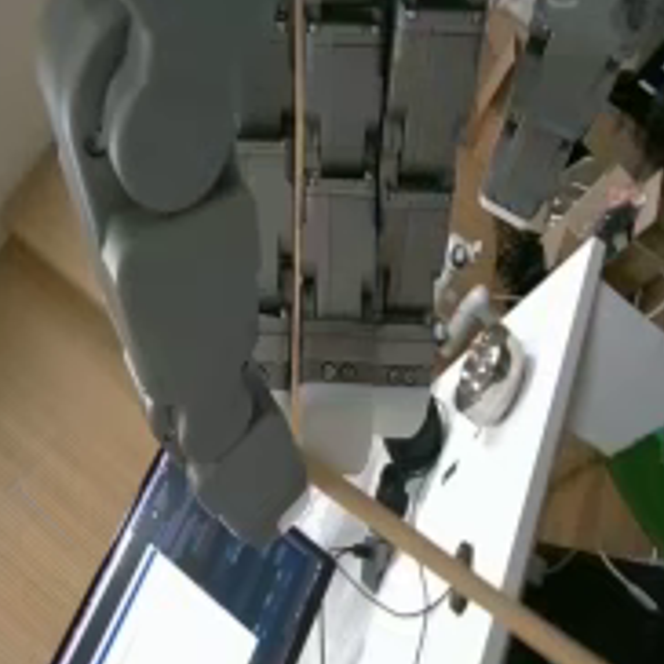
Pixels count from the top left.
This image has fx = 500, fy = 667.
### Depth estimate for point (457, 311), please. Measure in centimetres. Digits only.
266.5

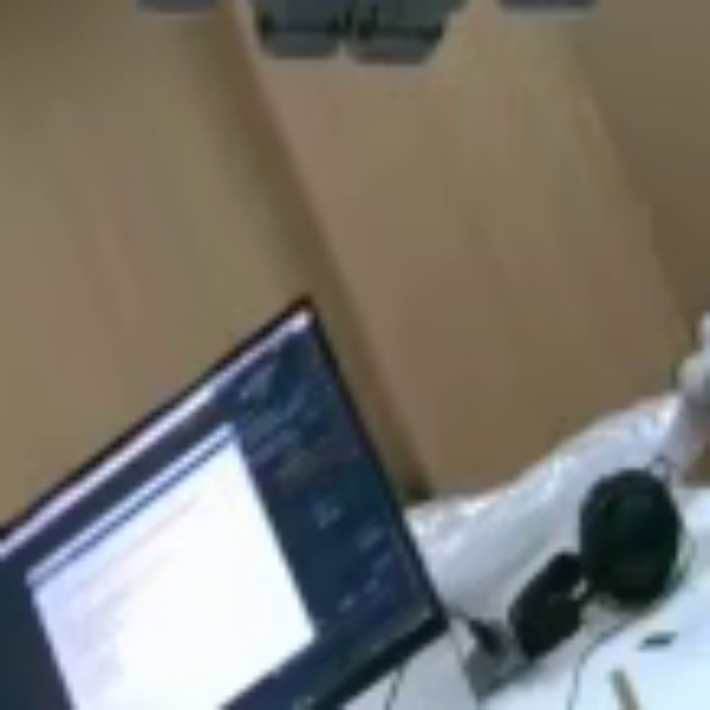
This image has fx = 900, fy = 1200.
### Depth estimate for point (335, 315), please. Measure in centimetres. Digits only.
276.0

